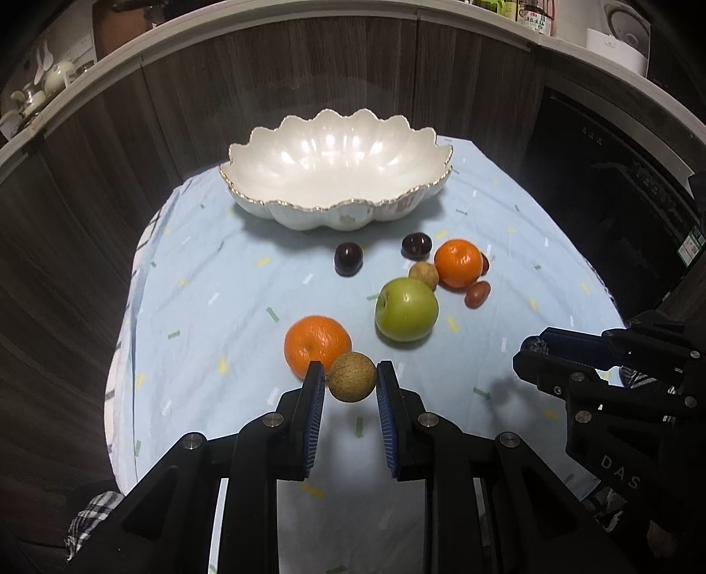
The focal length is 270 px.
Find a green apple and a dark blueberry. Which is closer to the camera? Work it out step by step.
Green apple: pixel (408, 307), depth ~ 18.6 cm
Dark blueberry: pixel (349, 254), depth ~ 24.4 cm
Comparison: 18.6 < 24.4
Closer: green apple
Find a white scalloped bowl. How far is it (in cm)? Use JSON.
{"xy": [332, 170], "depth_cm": 36.5}
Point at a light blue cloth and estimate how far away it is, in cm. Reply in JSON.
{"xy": [224, 280], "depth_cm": 25.3}
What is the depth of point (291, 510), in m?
0.138
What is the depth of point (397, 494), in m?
0.143
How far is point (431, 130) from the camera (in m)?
0.313
